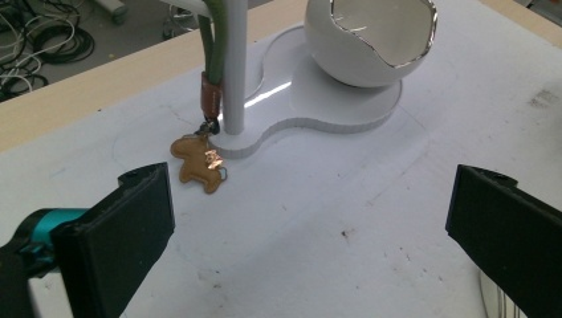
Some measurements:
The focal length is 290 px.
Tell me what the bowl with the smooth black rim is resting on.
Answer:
The rim is jagged and silvery, not smooth and black; the bowl rests on the white stand's base.
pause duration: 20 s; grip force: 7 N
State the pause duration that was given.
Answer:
20 s
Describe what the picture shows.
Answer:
Between two dark gripper fingers, a white tabletop holds a white stand with a brown animal-shaped charm hanging from a green strap and a white bowl with a jagged silvery rim.
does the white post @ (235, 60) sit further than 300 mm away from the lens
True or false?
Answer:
False
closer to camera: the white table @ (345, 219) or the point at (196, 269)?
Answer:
point at (196, 269)
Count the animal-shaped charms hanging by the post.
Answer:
One
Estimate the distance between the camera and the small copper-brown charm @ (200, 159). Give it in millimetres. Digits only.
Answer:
258
